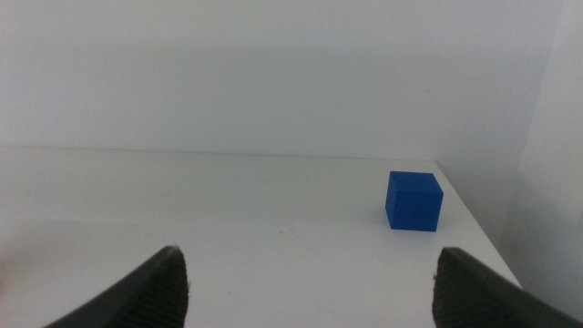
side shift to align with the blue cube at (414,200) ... right 13 cm
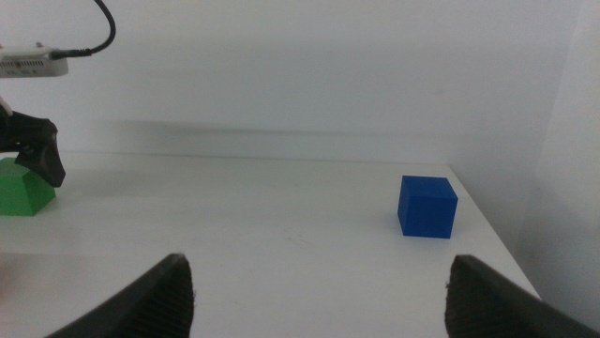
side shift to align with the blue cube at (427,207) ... right 13 cm
